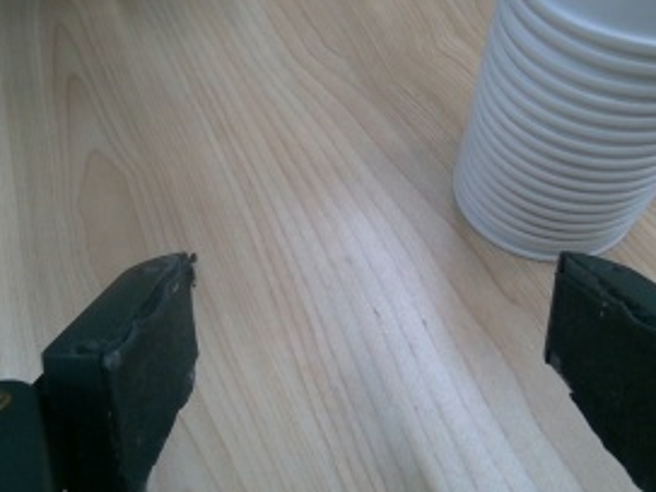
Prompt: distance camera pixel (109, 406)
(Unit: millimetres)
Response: 64 mm

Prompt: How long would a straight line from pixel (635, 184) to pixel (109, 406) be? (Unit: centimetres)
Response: 16.4 cm

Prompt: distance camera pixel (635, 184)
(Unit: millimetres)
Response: 164 mm

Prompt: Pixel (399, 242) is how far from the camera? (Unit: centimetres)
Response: 20.8 cm

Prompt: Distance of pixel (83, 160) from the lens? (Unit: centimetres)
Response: 24.0 cm

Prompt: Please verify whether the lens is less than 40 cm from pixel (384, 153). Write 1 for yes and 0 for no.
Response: 1

